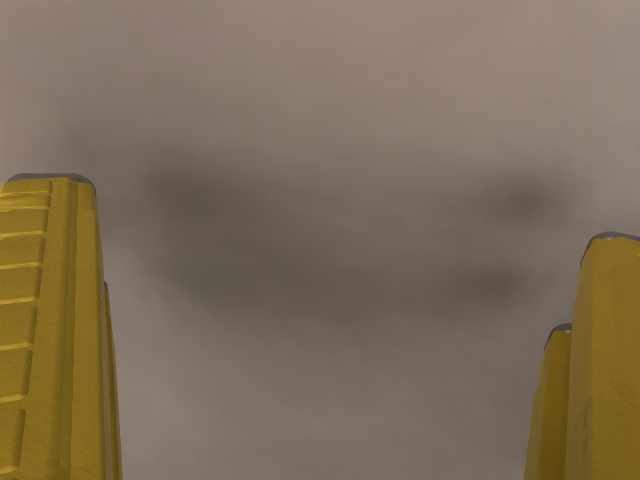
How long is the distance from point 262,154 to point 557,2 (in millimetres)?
89

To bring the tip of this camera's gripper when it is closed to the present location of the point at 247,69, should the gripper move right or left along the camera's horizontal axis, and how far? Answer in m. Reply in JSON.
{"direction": "left", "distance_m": 0.024}

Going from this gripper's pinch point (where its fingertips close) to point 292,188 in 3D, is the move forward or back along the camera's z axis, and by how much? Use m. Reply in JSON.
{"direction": "forward", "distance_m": 0.020}

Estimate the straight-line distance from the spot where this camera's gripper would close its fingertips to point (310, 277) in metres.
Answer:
0.039

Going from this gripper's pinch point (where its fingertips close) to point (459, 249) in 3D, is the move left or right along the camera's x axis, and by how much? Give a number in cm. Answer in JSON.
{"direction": "right", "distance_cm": 4.1}

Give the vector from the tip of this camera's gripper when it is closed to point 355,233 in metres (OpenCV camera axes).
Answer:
(0.007, -0.011, 0.028)

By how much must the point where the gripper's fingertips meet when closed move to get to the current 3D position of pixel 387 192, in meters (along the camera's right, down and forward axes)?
(0.016, -0.023, 0.020)

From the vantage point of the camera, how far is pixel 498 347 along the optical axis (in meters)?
0.197

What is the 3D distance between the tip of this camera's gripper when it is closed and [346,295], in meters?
0.043

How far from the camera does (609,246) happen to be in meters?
0.129

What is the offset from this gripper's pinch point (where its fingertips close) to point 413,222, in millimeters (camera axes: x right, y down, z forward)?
(25, -14, 25)

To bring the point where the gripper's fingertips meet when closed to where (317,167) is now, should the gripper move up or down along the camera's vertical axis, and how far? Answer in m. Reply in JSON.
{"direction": "up", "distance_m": 0.030}

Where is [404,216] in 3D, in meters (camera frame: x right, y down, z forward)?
(0.027, -0.007, 0.171)

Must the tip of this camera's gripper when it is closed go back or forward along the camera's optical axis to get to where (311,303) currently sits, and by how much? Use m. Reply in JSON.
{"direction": "forward", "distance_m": 0.043}

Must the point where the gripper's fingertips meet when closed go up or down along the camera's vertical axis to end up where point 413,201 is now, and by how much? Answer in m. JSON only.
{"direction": "up", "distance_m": 0.021}

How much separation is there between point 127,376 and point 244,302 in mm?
62

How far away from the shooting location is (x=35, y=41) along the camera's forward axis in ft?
0.481

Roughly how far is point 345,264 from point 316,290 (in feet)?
0.048

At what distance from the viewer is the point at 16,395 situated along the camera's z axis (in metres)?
0.073

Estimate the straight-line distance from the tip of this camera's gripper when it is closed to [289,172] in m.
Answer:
0.037
